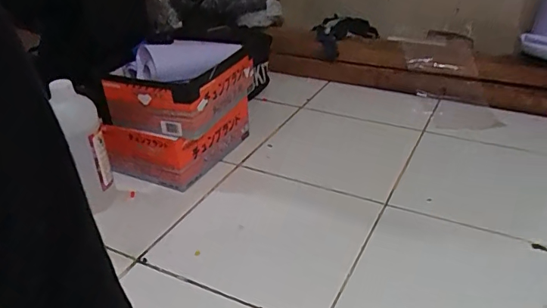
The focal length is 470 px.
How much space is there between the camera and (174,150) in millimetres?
832

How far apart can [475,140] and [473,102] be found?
223 millimetres

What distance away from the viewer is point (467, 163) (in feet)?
3.396

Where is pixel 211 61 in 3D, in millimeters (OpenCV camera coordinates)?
(-124, -185, 943)

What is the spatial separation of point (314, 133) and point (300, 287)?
1.801ft

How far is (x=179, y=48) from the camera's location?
0.961 meters

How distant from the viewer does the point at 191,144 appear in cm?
85.1

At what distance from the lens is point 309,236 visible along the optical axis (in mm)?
759

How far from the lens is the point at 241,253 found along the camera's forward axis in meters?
0.729

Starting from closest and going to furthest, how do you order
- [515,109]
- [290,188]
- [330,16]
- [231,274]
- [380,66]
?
1. [231,274]
2. [290,188]
3. [515,109]
4. [380,66]
5. [330,16]

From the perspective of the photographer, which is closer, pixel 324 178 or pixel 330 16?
pixel 324 178

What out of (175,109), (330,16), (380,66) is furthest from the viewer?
(330,16)

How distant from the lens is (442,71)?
119.4 cm

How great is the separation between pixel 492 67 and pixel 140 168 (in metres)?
0.833

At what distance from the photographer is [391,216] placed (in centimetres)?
82.7

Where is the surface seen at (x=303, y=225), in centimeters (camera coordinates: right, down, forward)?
(5.1, 12.1, 79.9)

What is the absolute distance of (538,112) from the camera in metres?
1.112

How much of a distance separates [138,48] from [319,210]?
0.452 meters

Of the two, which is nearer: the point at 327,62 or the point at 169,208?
the point at 169,208

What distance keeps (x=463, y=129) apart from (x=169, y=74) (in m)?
0.650

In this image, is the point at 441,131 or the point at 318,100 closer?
the point at 441,131

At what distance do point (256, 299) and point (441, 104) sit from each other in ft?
2.542

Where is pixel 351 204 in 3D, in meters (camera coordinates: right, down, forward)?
(0.143, 0.093, 0.863)
